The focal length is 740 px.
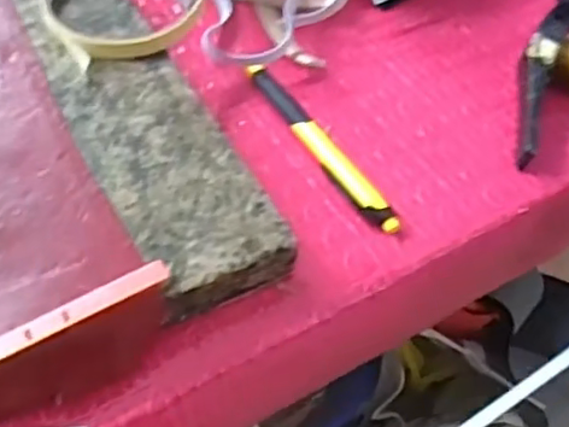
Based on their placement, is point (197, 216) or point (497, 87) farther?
point (497, 87)

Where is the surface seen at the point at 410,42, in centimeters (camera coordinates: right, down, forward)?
(6.8, -9.3, 42.7)

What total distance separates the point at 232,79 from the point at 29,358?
19.7cm

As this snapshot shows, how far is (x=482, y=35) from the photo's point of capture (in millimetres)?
436

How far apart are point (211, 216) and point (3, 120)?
0.368 feet

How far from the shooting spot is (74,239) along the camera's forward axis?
30.4cm

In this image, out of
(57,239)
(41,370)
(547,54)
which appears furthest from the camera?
(547,54)

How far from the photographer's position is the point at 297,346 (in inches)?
12.82

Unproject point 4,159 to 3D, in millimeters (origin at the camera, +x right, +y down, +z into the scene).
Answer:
(-127, -25, 325)

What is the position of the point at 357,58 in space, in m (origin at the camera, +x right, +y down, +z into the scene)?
(0.039, -0.084, 0.419)

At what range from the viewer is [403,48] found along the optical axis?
16.71 inches

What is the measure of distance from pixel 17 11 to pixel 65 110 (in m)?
0.08

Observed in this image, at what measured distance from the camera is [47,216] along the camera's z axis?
1.018ft

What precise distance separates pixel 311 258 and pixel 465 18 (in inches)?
7.46

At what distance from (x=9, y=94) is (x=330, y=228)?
0.545 feet

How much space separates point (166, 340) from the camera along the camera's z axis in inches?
12.05

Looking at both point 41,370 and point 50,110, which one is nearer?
point 41,370

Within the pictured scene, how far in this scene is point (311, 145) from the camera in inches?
14.65

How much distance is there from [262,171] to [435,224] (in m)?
0.09

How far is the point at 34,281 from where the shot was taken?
0.29m

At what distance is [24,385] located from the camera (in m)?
0.27

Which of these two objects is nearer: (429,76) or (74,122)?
(74,122)

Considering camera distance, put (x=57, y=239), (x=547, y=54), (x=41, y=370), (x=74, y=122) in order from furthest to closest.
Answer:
(x=547, y=54) > (x=74, y=122) > (x=57, y=239) > (x=41, y=370)
